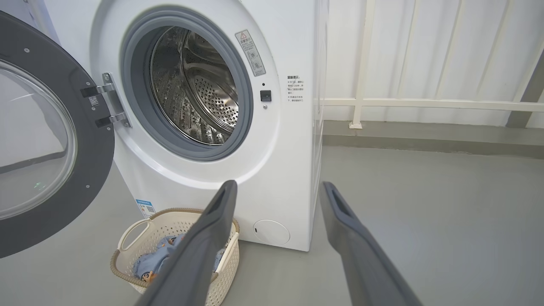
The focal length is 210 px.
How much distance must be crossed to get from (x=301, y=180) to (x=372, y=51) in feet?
3.110

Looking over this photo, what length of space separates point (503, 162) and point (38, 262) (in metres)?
1.857

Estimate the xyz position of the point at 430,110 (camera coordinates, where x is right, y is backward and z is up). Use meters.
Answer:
(0.901, -1.170, 0.234)

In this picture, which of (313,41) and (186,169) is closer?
(313,41)

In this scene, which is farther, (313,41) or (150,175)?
(150,175)

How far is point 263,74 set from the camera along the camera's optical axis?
0.393 m

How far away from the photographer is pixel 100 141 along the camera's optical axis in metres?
0.485

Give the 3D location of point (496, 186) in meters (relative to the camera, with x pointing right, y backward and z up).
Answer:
(0.876, -0.778, -0.134)

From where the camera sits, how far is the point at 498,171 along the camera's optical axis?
85.5cm

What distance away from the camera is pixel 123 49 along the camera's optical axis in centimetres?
43.9

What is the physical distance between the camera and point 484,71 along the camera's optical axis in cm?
93.4

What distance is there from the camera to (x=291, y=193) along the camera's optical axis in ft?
1.614

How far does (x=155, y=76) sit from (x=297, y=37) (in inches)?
14.75

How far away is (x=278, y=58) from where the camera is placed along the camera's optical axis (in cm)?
35.9

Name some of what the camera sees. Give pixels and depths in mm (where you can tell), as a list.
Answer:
- basket (127, 238)
- open door (91, 170): 475 mm

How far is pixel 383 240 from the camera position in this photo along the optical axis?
2.027ft

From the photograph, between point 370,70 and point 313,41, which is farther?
point 370,70

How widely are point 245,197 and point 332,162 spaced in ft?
2.050
